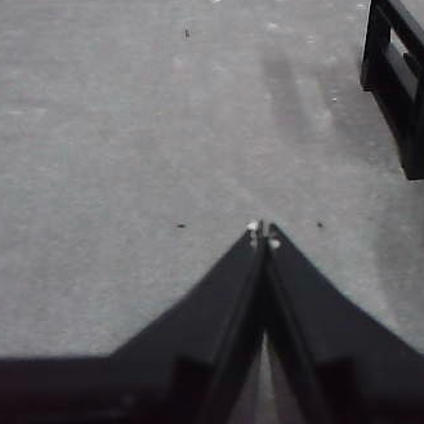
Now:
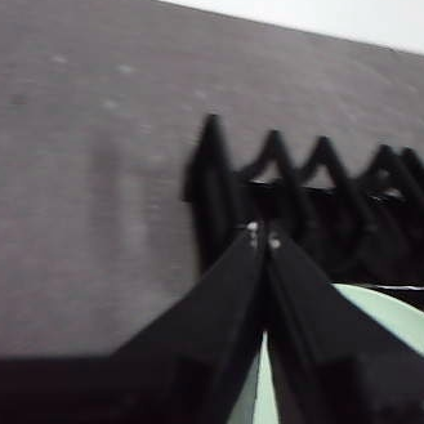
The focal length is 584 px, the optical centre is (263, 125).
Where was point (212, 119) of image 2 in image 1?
out of view
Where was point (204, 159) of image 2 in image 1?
[378, 37]
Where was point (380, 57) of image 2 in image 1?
out of view
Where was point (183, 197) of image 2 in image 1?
[364, 87]
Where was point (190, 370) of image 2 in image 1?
on the gripper
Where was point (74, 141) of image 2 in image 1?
[244, 56]
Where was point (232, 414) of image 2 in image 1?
on the gripper
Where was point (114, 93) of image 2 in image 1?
[273, 16]
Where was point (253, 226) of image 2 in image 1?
on the gripper
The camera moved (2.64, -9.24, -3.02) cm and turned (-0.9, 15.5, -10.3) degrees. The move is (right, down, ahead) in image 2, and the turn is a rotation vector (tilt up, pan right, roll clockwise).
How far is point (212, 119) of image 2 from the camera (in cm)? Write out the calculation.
Match in image 1: out of view, so can't triangulate
Depth ~ 44.9 cm
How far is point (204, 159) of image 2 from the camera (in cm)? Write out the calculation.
Match in image 1: (378, 37)
Lens distortion: small
Without the rotation = (378, 37) rotated by (0.9, -15.5, 10.3) degrees = (234, 37)
Parallax in y = 37 - 159 = -122 px
Pixels from centre = 37 - 125 = -88 px
Depth = (focal length * move down - pixels from centre * move ahead) / parallax = (584 * (-9.24) - (-88) * (-3.02)) / (-122) = (-5396.16 - 265.76) / (-122) = -5661.92 / (-122) = 46.4 cm
